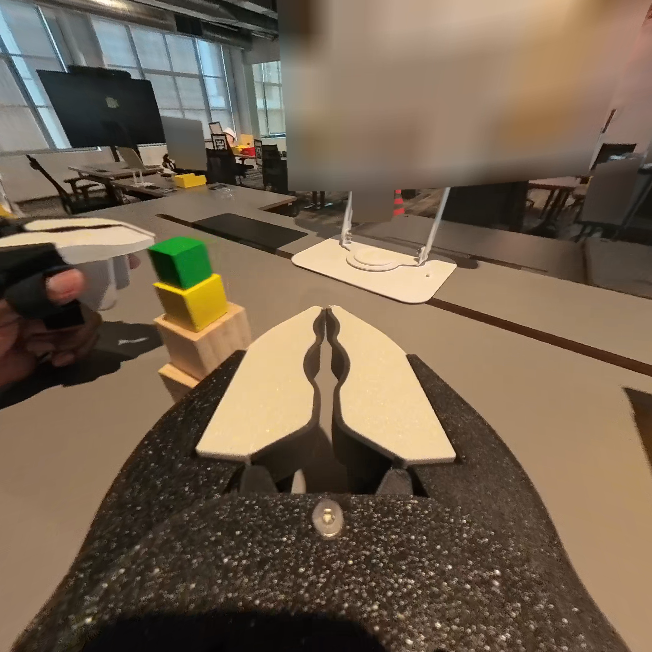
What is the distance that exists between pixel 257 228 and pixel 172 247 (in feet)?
1.541

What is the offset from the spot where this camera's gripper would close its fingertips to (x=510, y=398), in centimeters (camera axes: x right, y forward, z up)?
(15.5, 8.5, -7.1)

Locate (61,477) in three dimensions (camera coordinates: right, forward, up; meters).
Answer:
(-0.171, 0.177, -0.098)

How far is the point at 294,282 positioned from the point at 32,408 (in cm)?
28.3

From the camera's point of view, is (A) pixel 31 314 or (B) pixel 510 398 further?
(B) pixel 510 398

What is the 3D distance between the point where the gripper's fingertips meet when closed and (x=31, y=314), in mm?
203

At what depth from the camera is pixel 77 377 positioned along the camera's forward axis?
9.63 inches

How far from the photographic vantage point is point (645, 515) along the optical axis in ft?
0.527

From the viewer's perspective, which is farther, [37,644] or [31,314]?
[31,314]

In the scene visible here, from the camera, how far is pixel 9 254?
16.7cm

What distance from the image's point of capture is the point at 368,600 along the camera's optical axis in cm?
4.0

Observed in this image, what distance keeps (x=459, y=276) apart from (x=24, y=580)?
480 mm

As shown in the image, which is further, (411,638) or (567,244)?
(567,244)

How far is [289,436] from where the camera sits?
6.7 centimetres

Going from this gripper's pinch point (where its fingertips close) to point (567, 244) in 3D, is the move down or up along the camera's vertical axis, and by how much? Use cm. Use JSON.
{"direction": "up", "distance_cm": 49.6}

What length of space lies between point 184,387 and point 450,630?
0.177 m

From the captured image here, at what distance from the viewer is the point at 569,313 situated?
0.325 meters

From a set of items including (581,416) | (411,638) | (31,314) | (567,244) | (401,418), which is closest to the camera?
(411,638)

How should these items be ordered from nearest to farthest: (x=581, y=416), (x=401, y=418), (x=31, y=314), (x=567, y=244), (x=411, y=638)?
(x=411, y=638), (x=401, y=418), (x=31, y=314), (x=581, y=416), (x=567, y=244)

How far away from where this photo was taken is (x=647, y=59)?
4214 mm

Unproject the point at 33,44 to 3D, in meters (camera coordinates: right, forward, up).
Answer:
(-4.575, 4.283, 4.405)

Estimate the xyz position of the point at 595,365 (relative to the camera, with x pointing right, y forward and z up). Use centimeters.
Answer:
(25.3, 25.7, -3.7)

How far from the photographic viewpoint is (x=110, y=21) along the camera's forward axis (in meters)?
4.718

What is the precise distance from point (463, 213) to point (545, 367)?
2.477 metres

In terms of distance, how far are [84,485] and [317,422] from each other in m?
0.196

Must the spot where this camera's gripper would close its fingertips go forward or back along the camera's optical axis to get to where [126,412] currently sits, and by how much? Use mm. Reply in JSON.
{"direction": "forward", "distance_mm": 73}

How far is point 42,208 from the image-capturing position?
4.429 m
